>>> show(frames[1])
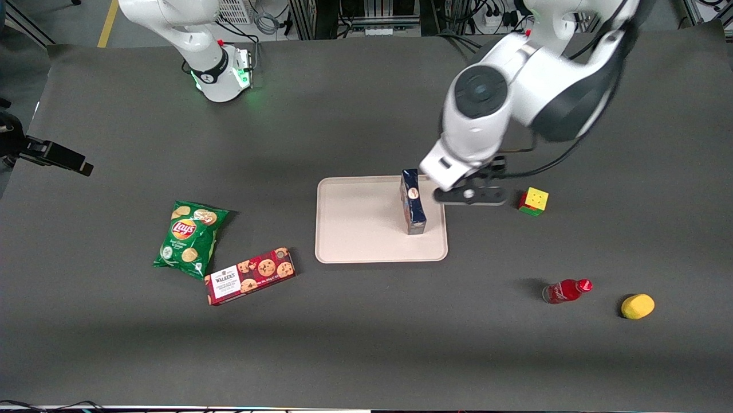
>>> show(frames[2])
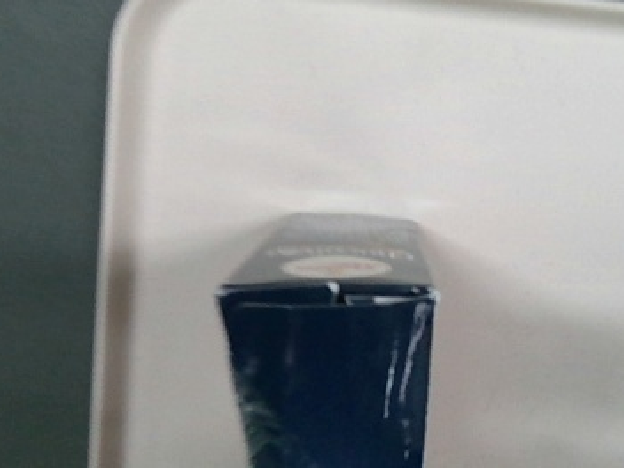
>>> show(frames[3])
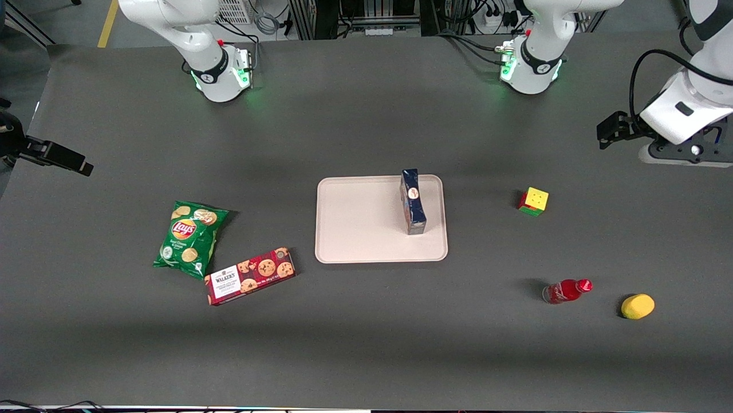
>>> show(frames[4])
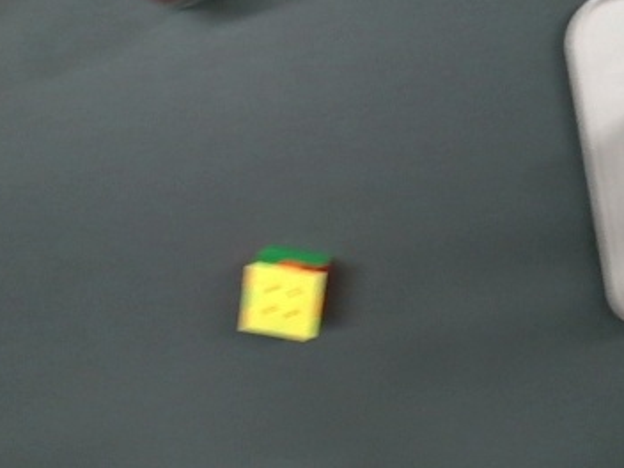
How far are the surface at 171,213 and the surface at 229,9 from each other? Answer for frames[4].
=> Approximately 15.6 centimeters.
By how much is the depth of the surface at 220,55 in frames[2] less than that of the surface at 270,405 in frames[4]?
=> 35.0 centimeters.
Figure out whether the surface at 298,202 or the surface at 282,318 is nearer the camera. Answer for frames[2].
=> The surface at 282,318.
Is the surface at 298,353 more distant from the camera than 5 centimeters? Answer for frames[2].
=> Yes.
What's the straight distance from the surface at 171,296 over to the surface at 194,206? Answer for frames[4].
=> Approximately 7.5 centimeters.
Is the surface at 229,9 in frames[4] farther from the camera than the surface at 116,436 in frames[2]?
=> Yes.
